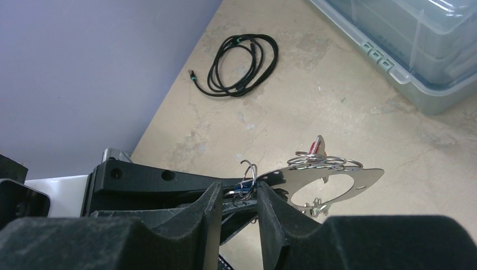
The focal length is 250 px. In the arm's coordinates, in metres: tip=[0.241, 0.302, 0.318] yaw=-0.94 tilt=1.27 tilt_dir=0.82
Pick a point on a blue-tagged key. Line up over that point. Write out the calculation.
Blue-tagged key: pixel (247, 185)
Spot straight below the gripper: (341, 219)
Offset right in the picture ≈ -0.006 m
Offset up in the picture ≈ 0.002 m
Picture right, in the arm's axes = (cos(yaw), sin(yaw)) = (cos(-0.94), sin(-0.94)) = (0.590, -0.808)
Picture up, in the arm's axes = (-sin(yaw), cos(yaw)) = (0.808, 0.590)
Move = offset right × picture right + offset up × picture up = -0.006 × (0.590, -0.808) + 0.002 × (0.808, 0.590) = (-0.002, 0.006) m
Goal = tip + move = (0.241, 0.302) + (-0.002, 0.006) = (0.239, 0.308) m
Length of the move = √((-0.002)² + 0.006²) = 0.006 m
Lined up to begin with (within 0.02 m)? 0.006 < 0.02, so yes
